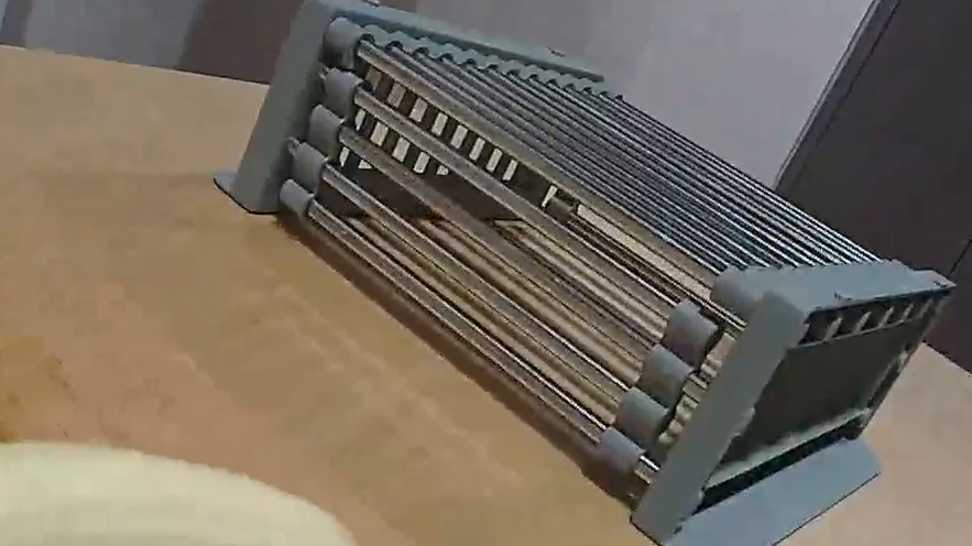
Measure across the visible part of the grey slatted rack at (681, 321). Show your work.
Physical size ≈ 31.8 cm
Opposite edges: (268, 93), (872, 455)
Size in pixels = √((872 - 268)² + (455 - 93)²) = 704 px
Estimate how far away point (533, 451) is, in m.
0.357
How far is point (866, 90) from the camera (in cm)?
420.3
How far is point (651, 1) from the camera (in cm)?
259.1
